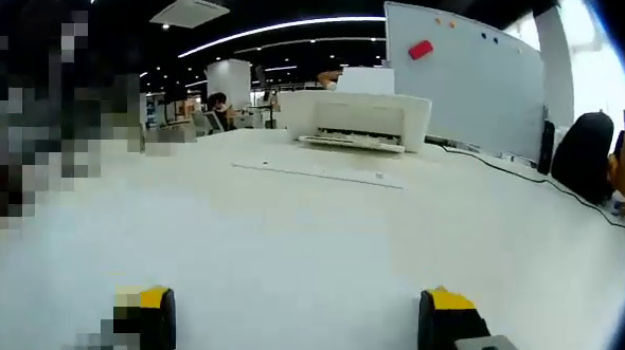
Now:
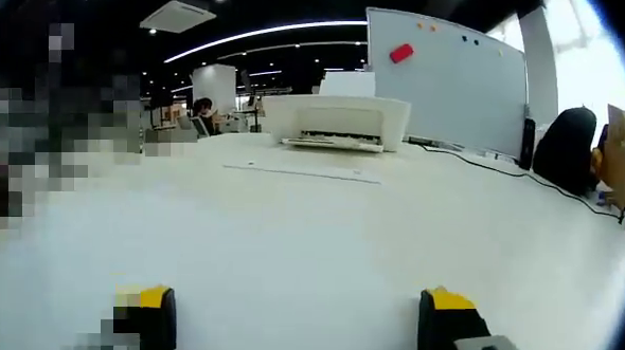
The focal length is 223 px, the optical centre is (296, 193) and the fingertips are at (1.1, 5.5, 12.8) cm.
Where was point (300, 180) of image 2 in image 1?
[317, 182]
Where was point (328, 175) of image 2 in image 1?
[344, 176]
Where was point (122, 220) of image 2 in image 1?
[123, 224]
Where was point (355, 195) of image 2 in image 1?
[370, 197]
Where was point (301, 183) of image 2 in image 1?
[318, 186]
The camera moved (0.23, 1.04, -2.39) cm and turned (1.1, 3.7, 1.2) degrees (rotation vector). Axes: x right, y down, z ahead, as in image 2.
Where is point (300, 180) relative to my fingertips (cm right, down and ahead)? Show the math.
Same point in image 1: (317, 182)
Lens distortion: small
Without the rotation = (317, 182) rotated by (-1.1, -3.7, -1.2) degrees = (302, 186)
Disparity in y = 186 - 180 = 6 px, too small to triangulate
Depth by eye ≈ 32.6 cm
Right of the camera = (x - centre x) × depth / focal length = (300 - 296) × 32.6 / 223 = 0.6 cm
Down from the camera = (y - centre y) × depth / focal length = (180 - 193) × 32.6 / 223 = -1.9 cm
Offset = (right, down, depth) - fingertips = (0.6, -1.9, 32.6) - (1.1, 5.5, 12.8) = (-0.5, -7.4, 19.8) cm
Between the fingers? no
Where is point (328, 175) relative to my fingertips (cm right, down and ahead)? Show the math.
Same point in image 1: (344, 176)
Lens distortion: small
Without the rotation = (344, 176) rotated by (-1.1, -3.7, -1.2) degrees = (329, 180)
Disparity in y = 180 - 175 = 5 px, too small to triangulate
Depth by eye ≈ 34.9 cm
Right of the camera = (x - centre x) × depth / focal length = (328 - 296) × 34.9 / 223 = 5.0 cm
Down from the camera = (y - centre y) × depth / focal length = (175 - 193) × 34.9 / 223 = -2.8 cm
Offset = (right, down, depth) - fingertips = (5.0, -2.8, 34.9) - (1.1, 5.5, 12.8) = (3.9, -8.3, 22.1) cm
Between the fingers? no
